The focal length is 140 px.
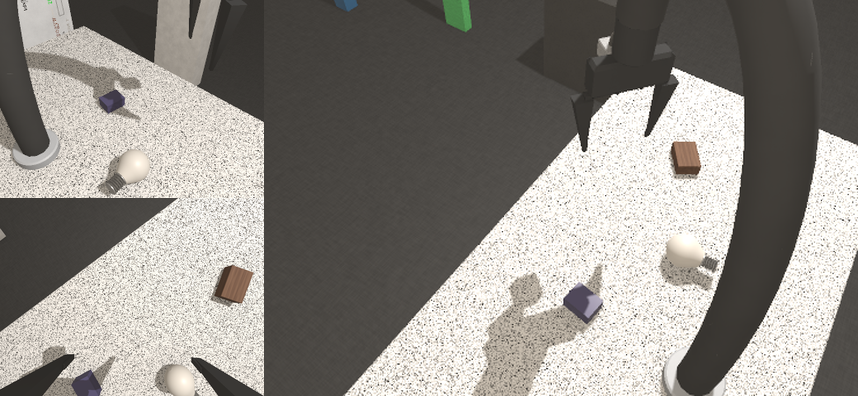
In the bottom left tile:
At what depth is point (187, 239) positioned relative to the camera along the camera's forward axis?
1.002 ft

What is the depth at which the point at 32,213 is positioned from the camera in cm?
118.8

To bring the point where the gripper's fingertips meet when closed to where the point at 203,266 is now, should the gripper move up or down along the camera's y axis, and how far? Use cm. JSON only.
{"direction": "up", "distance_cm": 11.7}

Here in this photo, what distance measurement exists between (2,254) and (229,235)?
1605mm

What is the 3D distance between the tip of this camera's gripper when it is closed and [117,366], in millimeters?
229

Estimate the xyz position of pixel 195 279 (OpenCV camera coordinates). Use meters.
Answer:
(0.138, -0.038, 0.308)

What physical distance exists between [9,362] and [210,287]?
1.552 feet

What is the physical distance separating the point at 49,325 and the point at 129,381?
0.713 feet

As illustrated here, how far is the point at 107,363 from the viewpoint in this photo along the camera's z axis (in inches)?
12.40

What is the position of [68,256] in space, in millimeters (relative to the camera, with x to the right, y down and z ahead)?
(-543, -341, 1198)

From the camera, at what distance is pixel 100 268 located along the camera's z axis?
1.012 ft

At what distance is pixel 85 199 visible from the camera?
3.879 feet

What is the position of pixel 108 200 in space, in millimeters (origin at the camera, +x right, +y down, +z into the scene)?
(-192, -811, 1181)

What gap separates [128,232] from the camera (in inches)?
46.82

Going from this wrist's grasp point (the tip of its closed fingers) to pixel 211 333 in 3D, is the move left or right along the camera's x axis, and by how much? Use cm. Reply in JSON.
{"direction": "right", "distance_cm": 17.5}

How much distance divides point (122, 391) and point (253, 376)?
0.962 feet

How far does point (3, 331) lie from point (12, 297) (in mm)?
1165

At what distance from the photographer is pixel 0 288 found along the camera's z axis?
1.210 m

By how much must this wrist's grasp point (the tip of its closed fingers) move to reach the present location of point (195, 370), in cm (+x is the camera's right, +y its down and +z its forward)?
(14.1, 11.4, 20.0)

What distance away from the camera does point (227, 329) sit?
1.020ft

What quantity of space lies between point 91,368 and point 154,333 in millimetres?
162

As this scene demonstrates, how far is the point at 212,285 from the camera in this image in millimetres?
308
